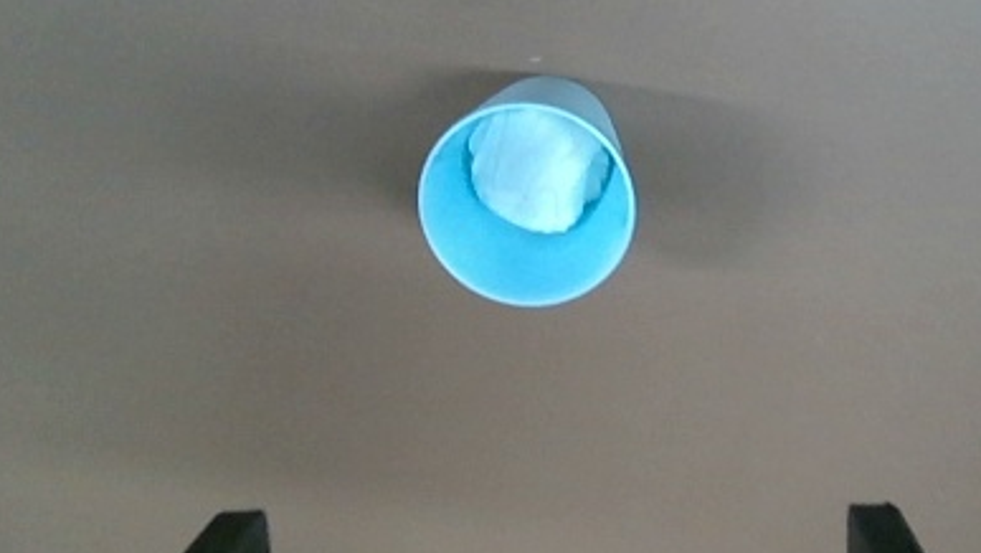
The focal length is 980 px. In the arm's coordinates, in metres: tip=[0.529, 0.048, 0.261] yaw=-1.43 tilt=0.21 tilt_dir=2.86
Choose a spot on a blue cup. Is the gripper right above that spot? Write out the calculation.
Blue cup: pixel (500, 260)
Where the gripper would land: (648, 112)
Offset right in the image ≈ -0.055 m
Offset up in the image ≈ -0.046 m
Image right, in the arm's axes = (cos(yaw), sin(yaw)) = (cos(-1.43), sin(-1.43)) = (0.140, -0.990)
Image up, in the arm's axes = (-sin(yaw), cos(yaw)) = (0.990, 0.140)
Move = offset right × image right + offset up × image up = -0.055 × (0.140, -0.990) + (-0.046) × (0.990, 0.140) = (-0.053, 0.048) m
Target = tip + move = (0.529, 0.048) + (-0.053, 0.048) = (0.476, 0.096) m
Length of the move = √((-0.053)² + 0.048²) = 0.072 m
Lined up (within 0.02 m)? 0.072 ≥ 0.02, so no
